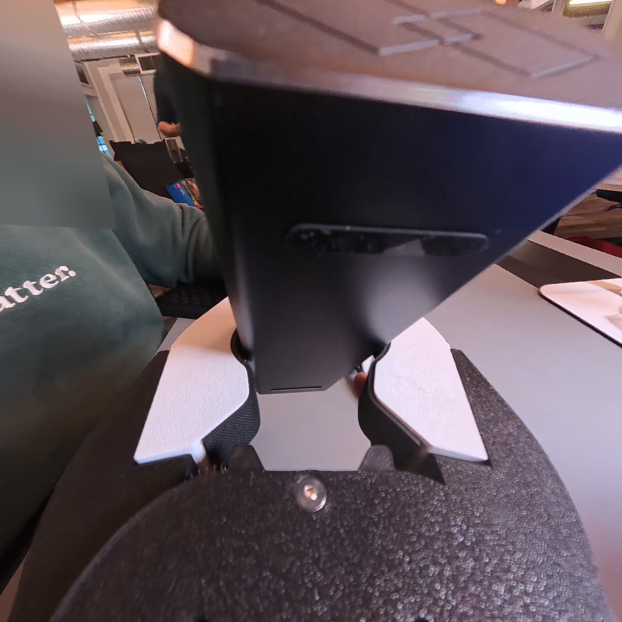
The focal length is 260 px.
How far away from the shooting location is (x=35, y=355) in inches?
8.35

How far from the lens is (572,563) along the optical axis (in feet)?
0.146

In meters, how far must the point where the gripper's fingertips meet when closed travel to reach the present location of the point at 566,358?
0.305

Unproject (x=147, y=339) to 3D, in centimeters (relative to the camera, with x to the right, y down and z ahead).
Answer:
(-21.2, 3.6, 33.8)

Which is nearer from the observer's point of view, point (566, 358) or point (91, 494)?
point (91, 494)

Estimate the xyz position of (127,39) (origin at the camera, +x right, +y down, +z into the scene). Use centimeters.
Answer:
(-295.3, -437.3, 420.6)

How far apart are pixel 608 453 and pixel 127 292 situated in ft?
1.571

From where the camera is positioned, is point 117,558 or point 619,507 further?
point 619,507

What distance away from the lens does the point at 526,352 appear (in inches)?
11.31

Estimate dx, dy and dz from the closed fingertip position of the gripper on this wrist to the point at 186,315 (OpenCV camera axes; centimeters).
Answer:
(-19.5, 1.5, 26.4)

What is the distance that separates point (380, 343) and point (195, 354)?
0.204 ft

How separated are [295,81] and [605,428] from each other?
32.3 centimetres

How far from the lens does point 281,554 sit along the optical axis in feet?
0.139

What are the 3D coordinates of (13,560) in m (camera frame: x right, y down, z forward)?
(-0.199, 0.167, 0.175)

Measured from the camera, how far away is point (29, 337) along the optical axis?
0.211m

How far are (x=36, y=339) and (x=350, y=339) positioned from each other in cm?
27.4

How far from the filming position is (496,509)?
0.167 feet

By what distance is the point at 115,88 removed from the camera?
15.120 feet

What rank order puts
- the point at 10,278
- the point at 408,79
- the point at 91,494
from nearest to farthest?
the point at 408,79 < the point at 91,494 < the point at 10,278

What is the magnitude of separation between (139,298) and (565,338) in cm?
51.6

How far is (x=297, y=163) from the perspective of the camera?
3.5 centimetres

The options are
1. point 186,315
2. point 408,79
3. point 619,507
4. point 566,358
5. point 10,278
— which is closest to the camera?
point 408,79

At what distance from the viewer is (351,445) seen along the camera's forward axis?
0.217 m

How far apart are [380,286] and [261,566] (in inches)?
2.14

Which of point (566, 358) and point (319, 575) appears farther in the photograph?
point (566, 358)

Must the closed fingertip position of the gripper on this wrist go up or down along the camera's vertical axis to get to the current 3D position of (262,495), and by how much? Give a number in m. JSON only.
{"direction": "down", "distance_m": 0.043}

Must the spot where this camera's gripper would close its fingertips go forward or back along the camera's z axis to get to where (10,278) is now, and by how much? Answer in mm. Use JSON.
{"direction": "forward", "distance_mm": 64}
